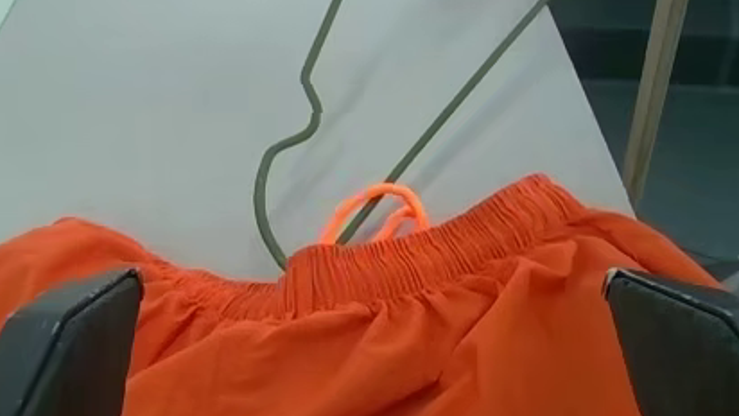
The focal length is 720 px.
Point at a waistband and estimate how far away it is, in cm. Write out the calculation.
Pixel: (329, 275)
Endpoints: (199, 299), (584, 208)
Size in pixels = √((584 − 199)² + (299 − 208)²) = 396 px
Physical size ≈ 15.7 cm
Depth = focal length × physical size ÷ size in pixels = 720 × 15.7 ÷ 396 = 28.5 cm
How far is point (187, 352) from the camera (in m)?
0.26
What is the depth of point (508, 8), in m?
0.43
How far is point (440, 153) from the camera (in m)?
0.36
